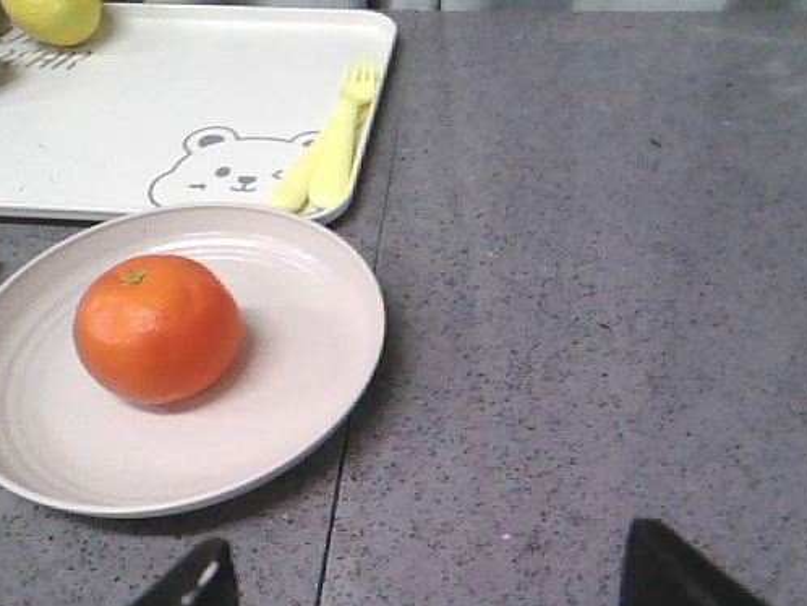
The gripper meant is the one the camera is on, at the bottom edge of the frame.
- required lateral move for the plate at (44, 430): left
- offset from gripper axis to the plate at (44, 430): left 17.9 cm and down 8.5 cm
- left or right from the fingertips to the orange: left
